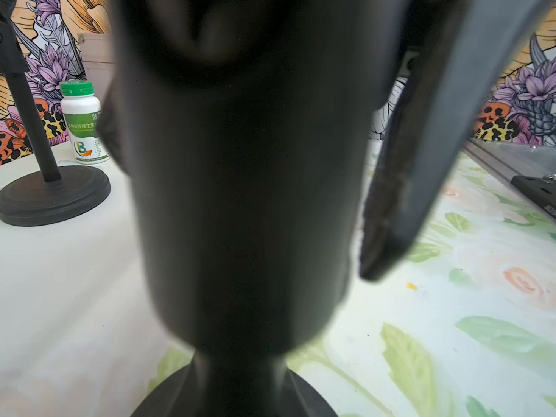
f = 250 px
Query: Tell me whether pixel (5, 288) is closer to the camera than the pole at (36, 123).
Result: yes
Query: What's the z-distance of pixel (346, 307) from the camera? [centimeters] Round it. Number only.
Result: 20
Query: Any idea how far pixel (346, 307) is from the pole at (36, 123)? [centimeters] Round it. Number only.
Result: 34
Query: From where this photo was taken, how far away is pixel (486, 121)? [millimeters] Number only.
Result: 583
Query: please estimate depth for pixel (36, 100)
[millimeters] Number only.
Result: 396
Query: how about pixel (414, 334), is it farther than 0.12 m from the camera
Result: yes
